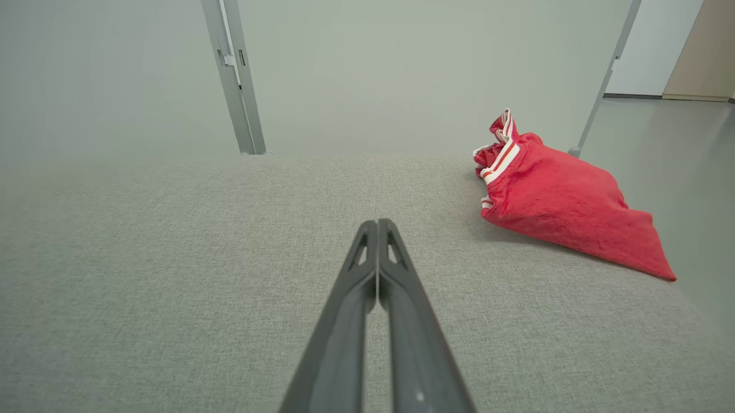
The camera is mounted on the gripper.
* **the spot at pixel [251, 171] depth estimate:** 418 mm.
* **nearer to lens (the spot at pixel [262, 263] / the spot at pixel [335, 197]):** The spot at pixel [262, 263].
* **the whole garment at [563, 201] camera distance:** 276 mm.
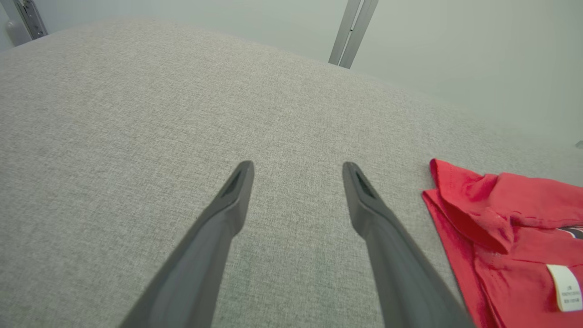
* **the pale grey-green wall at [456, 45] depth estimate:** 618 mm.
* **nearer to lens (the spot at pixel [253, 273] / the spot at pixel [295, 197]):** The spot at pixel [253, 273].
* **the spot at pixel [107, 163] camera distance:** 160 mm.
